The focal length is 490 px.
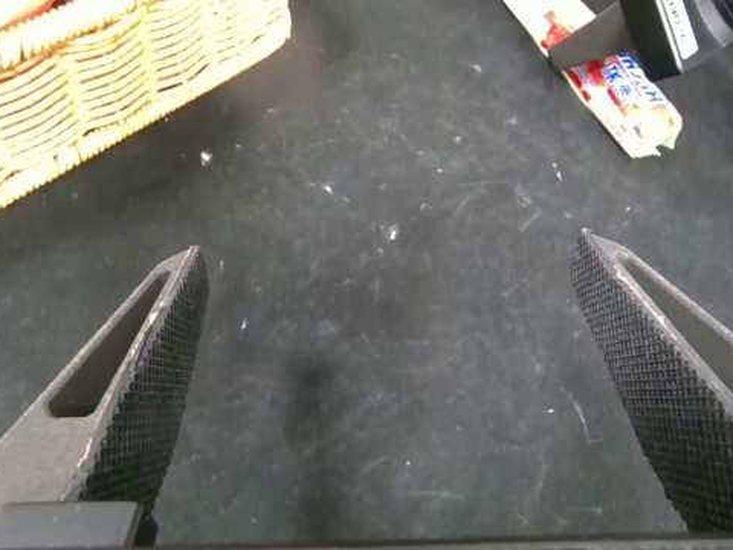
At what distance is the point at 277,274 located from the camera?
0.204m

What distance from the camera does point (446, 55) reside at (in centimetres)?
27.2

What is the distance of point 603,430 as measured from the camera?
8.23 inches

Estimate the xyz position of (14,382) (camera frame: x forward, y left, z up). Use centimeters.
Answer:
(16.9, 12.4, -3.8)

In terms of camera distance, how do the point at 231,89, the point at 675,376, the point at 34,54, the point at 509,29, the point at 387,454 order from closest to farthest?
the point at 675,376, the point at 34,54, the point at 387,454, the point at 231,89, the point at 509,29

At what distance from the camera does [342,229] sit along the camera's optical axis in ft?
0.716

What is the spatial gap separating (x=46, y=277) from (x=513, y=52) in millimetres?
264

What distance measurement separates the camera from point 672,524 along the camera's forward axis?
20.0 cm

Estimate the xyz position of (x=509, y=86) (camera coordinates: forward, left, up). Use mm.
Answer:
(273, -78, 104)

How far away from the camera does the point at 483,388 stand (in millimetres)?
205

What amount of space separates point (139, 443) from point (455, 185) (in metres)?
0.194

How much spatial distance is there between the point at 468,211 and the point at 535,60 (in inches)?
4.60

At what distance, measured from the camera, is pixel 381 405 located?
19.3 cm

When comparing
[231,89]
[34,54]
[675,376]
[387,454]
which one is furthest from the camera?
[231,89]

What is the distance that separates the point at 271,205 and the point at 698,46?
197 mm

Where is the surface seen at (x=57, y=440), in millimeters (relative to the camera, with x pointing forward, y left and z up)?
(66, 43, -23)

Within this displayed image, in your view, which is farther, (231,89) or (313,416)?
(231,89)

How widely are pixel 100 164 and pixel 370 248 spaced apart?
121 millimetres

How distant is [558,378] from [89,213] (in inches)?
8.18

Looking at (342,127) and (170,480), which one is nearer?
(170,480)

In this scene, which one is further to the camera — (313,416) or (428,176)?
(428,176)

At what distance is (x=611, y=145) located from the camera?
27.4 centimetres

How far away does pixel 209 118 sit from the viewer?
22.5cm
